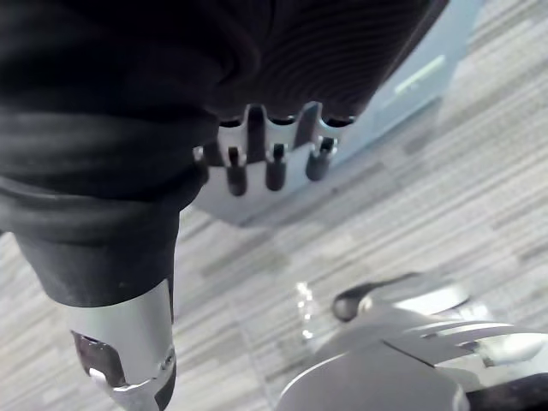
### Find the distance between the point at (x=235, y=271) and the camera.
62.1 centimetres.

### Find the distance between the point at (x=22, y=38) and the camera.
3.9 centimetres.

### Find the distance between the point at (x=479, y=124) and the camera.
48.9 centimetres.

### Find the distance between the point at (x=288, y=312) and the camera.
56.2 centimetres.

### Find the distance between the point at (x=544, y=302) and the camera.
41.9 centimetres.

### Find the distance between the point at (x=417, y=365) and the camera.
18.0 centimetres.

